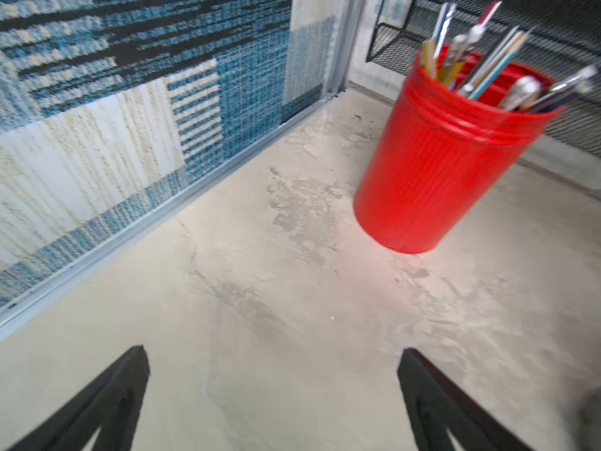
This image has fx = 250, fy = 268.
how should u move the fingers to reach the red pen cup @ (434, 167) (side, height, depth)
A. left: 12 centimetres / down: 3 centimetres / forward: 13 centimetres
B. right: 12 centimetres / down: 3 centimetres / forward: 13 centimetres
C. right: 12 centimetres / up: 3 centimetres / forward: 13 centimetres
D. left: 12 centimetres / up: 3 centimetres / forward: 13 centimetres
C. right: 12 centimetres / up: 3 centimetres / forward: 13 centimetres
